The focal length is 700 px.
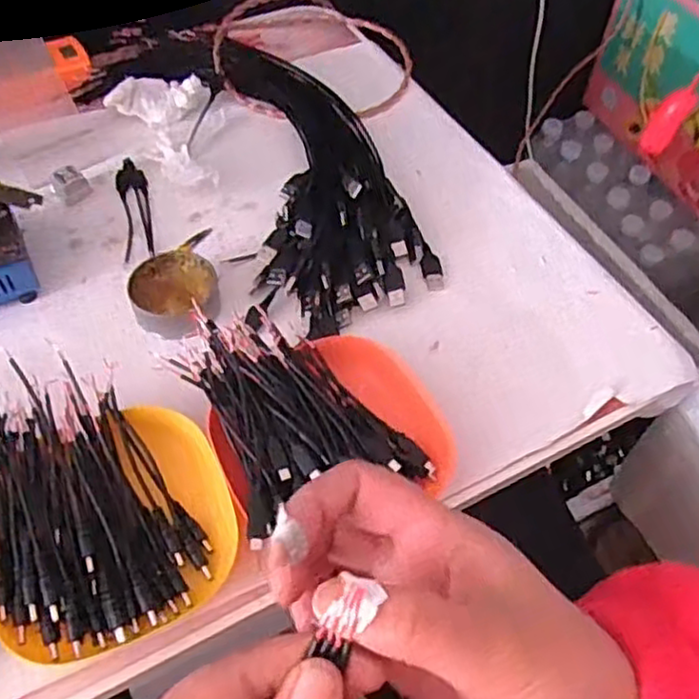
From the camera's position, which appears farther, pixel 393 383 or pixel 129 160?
pixel 129 160

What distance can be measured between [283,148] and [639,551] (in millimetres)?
531

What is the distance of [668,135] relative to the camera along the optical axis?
0.517 metres

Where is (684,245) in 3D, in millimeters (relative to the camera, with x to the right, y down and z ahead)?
(459, -143, 965)

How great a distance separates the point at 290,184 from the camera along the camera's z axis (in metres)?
0.592

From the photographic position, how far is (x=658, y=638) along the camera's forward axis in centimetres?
23.8

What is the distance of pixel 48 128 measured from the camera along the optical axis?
63.6 cm

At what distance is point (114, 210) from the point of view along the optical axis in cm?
59.3

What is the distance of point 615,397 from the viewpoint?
0.488 meters

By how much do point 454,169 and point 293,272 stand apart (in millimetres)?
195

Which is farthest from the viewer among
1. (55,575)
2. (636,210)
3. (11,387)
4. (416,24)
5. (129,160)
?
(636,210)

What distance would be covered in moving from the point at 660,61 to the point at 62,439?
0.931 metres

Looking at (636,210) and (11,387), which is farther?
(636,210)

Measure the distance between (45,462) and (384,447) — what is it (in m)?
0.204

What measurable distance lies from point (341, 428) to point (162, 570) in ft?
0.432

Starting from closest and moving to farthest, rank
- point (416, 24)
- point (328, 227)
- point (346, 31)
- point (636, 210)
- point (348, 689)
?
1. point (348, 689)
2. point (328, 227)
3. point (346, 31)
4. point (416, 24)
5. point (636, 210)

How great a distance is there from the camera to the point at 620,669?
229 millimetres

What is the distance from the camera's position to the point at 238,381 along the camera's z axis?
44.2cm

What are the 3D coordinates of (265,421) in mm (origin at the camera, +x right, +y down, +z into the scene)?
(-51, 44, 429)

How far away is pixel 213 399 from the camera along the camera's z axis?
17.15 inches

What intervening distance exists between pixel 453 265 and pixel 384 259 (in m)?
0.061

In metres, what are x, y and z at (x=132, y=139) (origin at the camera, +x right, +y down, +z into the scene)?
(-0.197, -0.191, 0.640)

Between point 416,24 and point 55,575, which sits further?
point 416,24
